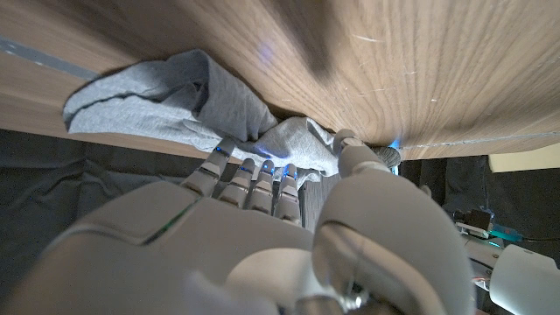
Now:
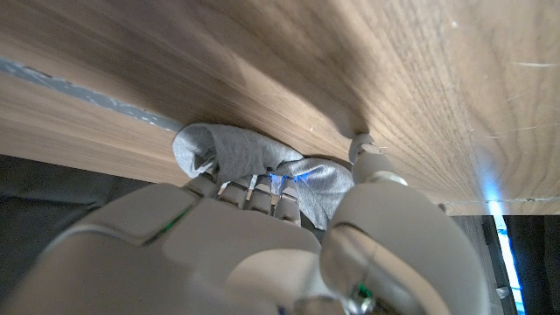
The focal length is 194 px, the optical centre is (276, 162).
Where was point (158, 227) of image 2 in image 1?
on the gripper
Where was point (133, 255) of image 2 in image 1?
on the gripper
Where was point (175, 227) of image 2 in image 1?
on the gripper
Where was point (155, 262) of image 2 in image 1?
on the gripper
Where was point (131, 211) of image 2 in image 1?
on the gripper
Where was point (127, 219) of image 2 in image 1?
on the gripper
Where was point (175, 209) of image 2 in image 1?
on the gripper
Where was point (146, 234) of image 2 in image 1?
on the gripper
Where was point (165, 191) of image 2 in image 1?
on the gripper
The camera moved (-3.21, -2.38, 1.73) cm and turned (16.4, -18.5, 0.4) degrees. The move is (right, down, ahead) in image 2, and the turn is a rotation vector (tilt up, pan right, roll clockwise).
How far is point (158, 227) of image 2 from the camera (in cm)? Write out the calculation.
In image 1: it moves with the camera, so can't triangulate
Depth ~ 6.0 cm
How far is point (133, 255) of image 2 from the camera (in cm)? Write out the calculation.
In image 1: it moves with the camera, so can't triangulate
Depth ~ 5.2 cm
